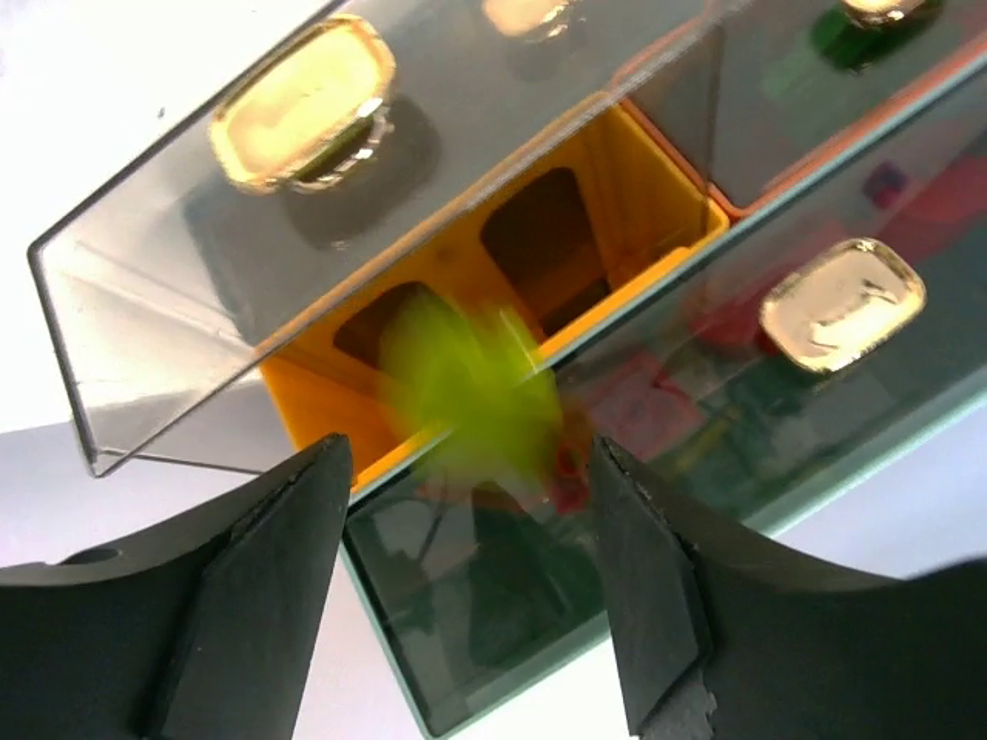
1. Align with the tan knob: left or right? Reply in plain English.
Relative to the gripper, the tan knob is on the left.
2. how far in front of the tool tip is the tan knob, along the approach
In cm, please. A rough figure will do. Reply in plain English.
In the pointing direction, the distance still to close between the jaws and the tan knob is 3 cm.
